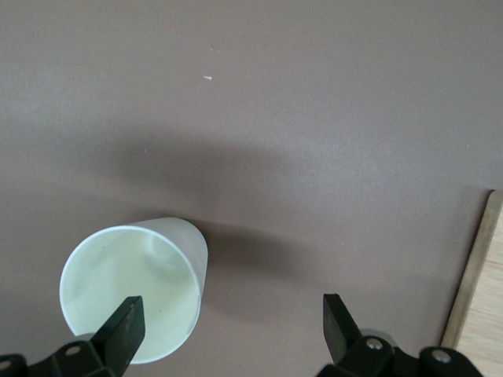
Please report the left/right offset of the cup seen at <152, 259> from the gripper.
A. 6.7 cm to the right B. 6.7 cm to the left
B
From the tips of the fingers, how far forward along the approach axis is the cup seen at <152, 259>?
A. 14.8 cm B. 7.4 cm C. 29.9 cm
B
